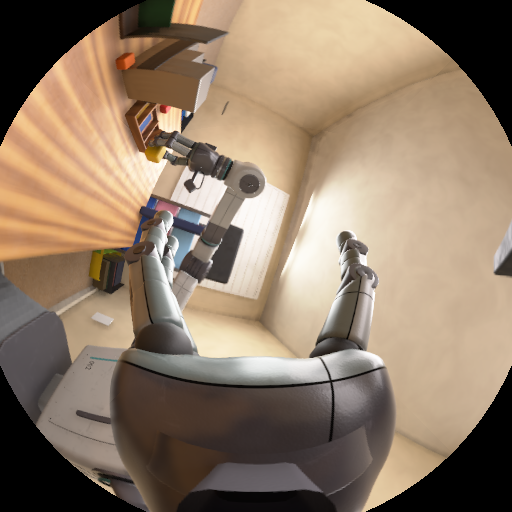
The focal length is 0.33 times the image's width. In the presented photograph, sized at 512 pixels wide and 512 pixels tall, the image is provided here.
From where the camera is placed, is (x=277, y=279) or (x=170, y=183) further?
(x=277, y=279)

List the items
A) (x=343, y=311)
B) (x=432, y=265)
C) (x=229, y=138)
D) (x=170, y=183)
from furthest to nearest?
(x=229, y=138)
(x=170, y=183)
(x=432, y=265)
(x=343, y=311)

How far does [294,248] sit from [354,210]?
3.710ft

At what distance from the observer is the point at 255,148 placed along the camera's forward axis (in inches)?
100.08

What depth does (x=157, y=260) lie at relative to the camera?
68 millimetres

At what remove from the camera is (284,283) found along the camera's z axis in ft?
8.299

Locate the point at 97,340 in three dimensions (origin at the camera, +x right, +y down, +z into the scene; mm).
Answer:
(-1204, 642, 745)

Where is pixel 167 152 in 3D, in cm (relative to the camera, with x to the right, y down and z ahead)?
(-21.5, -25.1, 31.3)

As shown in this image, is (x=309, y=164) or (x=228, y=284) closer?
(x=228, y=284)

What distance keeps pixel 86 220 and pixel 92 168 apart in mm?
156

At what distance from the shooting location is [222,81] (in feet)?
6.421

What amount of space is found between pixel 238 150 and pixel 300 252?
1.970 meters

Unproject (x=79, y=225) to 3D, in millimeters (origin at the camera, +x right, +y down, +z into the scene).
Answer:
(-493, -85, 275)

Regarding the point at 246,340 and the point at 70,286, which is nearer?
the point at 70,286

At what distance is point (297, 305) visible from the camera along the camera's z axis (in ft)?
6.916

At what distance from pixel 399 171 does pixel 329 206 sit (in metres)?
1.094

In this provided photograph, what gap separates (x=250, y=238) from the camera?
2592mm

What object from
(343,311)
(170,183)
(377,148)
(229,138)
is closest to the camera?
(343,311)

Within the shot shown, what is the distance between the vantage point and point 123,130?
0.287m

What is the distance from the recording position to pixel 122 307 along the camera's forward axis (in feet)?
4.625

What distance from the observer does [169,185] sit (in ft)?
6.817

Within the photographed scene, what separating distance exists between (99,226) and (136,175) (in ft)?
0.958

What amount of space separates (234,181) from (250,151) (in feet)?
8.947
